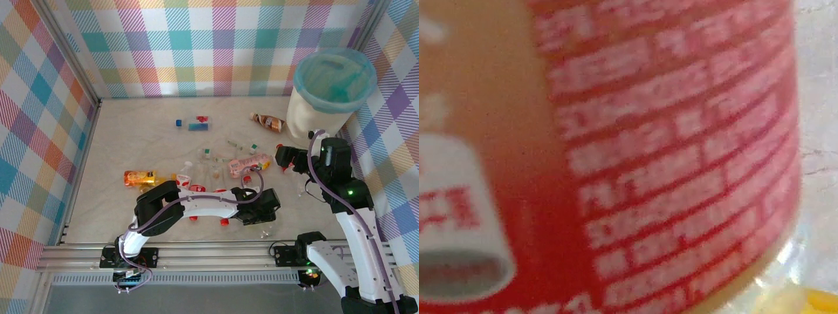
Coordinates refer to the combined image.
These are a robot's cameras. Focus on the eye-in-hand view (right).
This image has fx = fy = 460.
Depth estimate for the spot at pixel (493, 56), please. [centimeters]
Depth: 5.9 centimeters.
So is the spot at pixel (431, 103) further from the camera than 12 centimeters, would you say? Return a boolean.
False
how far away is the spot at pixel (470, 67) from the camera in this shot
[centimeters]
5.9 centimeters or so.
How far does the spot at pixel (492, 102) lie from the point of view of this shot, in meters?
Approximately 0.060 meters.
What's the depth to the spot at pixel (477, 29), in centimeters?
Roughly 5.8 centimeters from the viewpoint.
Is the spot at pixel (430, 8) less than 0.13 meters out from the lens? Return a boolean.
True
